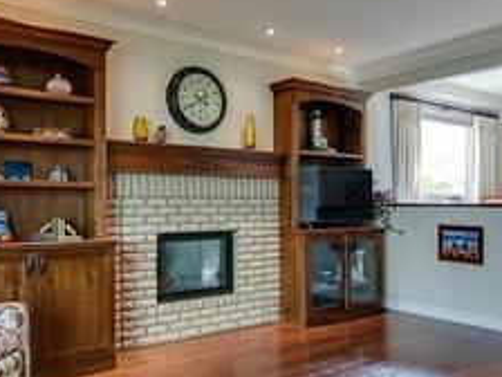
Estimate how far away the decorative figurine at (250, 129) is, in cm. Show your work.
Opposite edges: (249, 112), (249, 150)
Actual size ≈ 34.7 cm
Size in pixels = 150 - 112 = 38 px
Focal length ≈ 520 px
Depth = focal length * actual size / size in pixels = 520 * 34.7 / 38 = 474.8 cm
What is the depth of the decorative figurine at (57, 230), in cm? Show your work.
Opposite edges: (33, 236), (82, 236)
Actual size ≈ 35.3 cm
Size in pixels = 82 - 33 = 49 px
Depth = focal length * actual size / size in pixels = 520 * 35.3 / 49 = 374.6 cm
